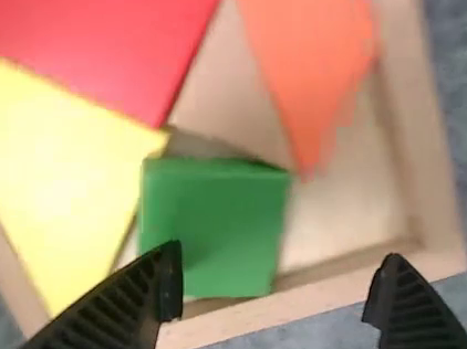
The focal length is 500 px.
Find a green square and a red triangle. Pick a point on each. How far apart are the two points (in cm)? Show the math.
Green square: at (213, 225), depth ~ 12.4 cm
Red triangle: at (103, 4), depth ~ 11.3 cm
Offset across the image ~ 5.7 cm
Depth offset = 12.4 - 11.3 = 1.1 cm
Straight-line distance = sqrt(offset across the image**2 + depth offset**2) = sqrt(5.7**2 + 1.1**2) = 5.8 cm
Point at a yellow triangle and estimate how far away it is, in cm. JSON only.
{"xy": [37, 169], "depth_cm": 12.8}
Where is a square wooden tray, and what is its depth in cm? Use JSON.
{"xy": [434, 192], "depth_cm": 12.5}
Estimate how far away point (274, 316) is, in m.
0.14
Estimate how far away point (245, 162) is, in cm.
12.5
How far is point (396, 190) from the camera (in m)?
0.13
